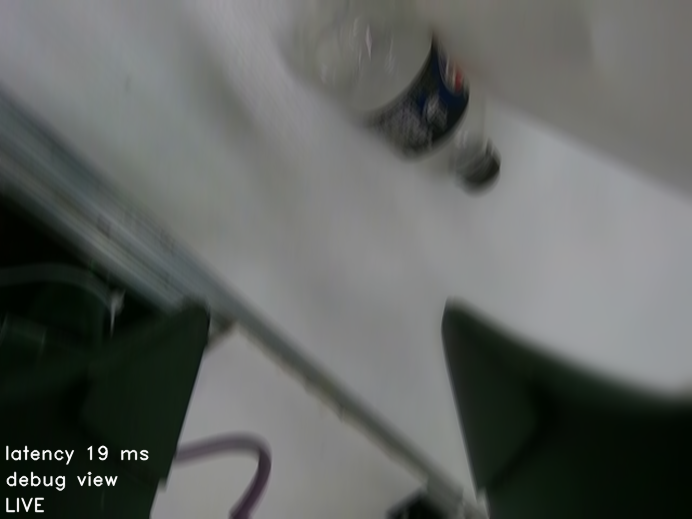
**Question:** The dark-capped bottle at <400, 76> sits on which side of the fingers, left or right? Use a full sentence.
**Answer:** To bring the tool in line with the dark-capped bottle at <400, 76>, nudge it right.

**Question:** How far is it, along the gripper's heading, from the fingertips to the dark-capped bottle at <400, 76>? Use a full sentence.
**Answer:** The approach-axis offset between the TCP and the dark-capped bottle at <400, 76> is 4.9 in.

